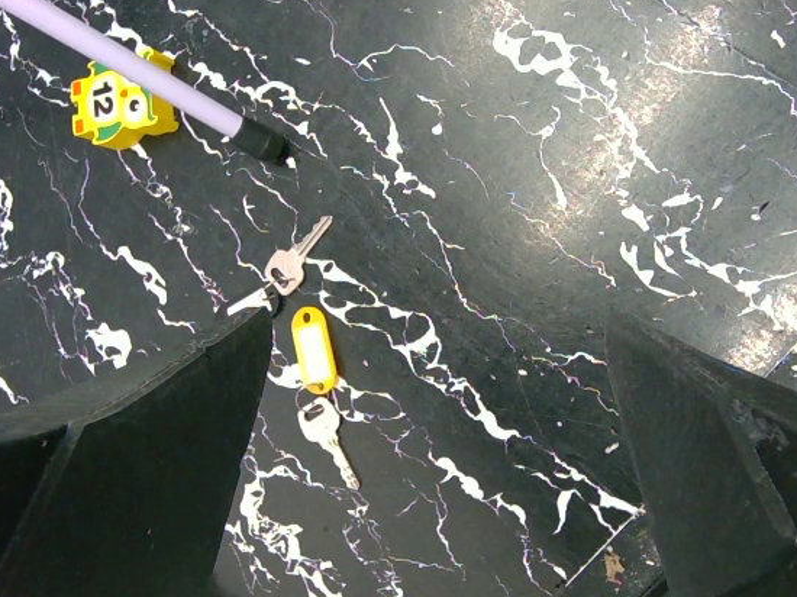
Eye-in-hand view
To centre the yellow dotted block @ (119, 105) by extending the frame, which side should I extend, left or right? Left.
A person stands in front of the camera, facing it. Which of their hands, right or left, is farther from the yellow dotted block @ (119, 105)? Left.
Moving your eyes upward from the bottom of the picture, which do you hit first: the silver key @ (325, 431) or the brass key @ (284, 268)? The silver key.
